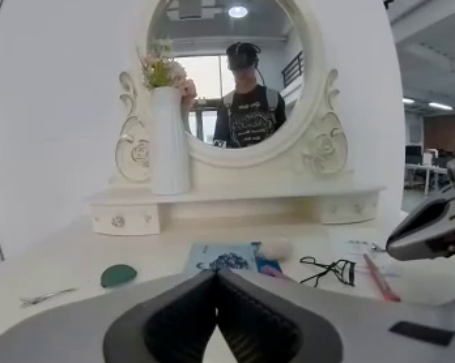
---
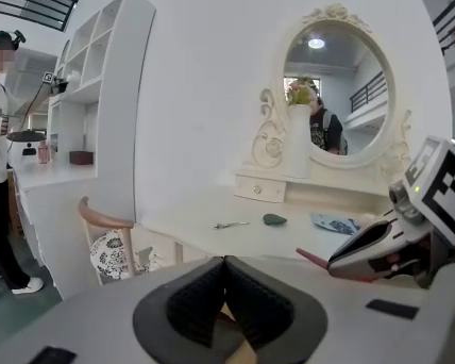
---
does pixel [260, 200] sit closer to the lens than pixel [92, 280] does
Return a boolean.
True

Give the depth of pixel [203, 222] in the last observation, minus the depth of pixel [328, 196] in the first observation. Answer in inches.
-4.2in

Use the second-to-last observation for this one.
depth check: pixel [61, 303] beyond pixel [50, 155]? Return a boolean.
False

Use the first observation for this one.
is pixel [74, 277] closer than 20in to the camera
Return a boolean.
True

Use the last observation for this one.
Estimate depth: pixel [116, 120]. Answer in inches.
28.4in

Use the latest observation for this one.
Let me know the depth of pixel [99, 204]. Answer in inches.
27.5in

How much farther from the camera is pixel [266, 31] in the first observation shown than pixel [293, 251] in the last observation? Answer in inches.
9.9in

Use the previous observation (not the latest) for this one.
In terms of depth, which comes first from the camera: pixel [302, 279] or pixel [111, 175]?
Pixel [302, 279]

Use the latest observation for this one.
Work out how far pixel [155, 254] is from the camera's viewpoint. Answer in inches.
13.4in

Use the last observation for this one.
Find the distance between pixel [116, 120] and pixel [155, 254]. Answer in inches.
29.7in

